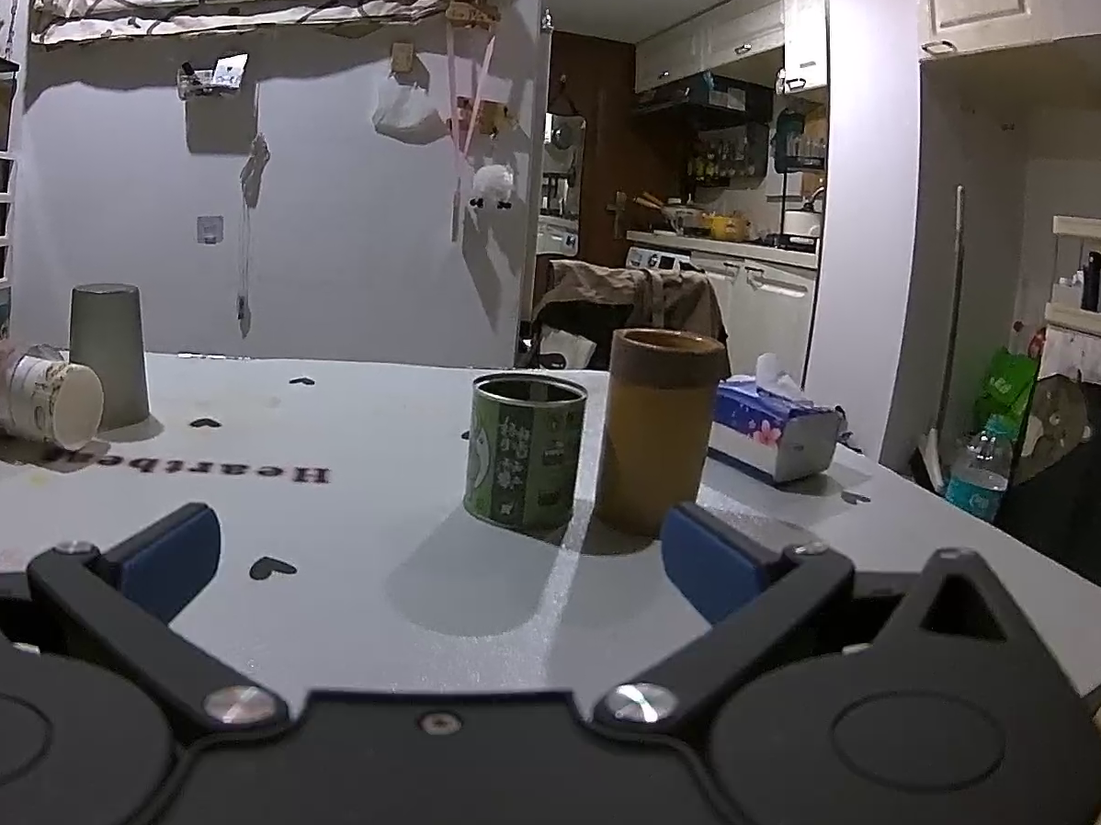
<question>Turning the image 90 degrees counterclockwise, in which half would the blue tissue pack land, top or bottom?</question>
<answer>top</answer>
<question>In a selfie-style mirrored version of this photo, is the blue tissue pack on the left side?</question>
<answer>yes</answer>
